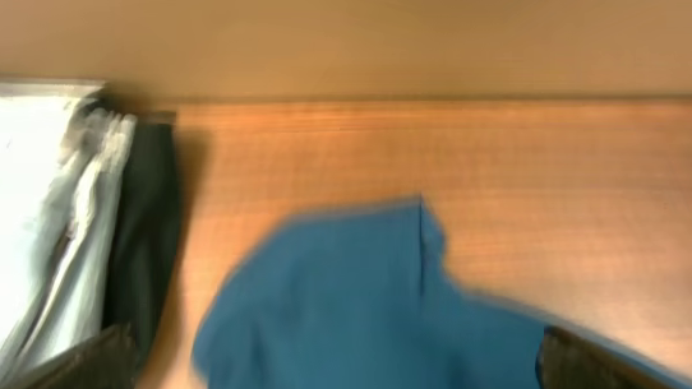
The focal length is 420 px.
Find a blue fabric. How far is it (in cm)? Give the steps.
Location: (346, 343)
Edges: (208, 314), (530, 314)
Apparent size = 530 - 208 = 322 px
True size ≈ 27.1 cm
Distance from the camera = focal length · true size / apparent size = 420 · 27.1 / 322 = 35.3 cm
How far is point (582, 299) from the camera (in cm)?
36.4
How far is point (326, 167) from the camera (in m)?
0.385
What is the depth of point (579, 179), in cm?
40.3
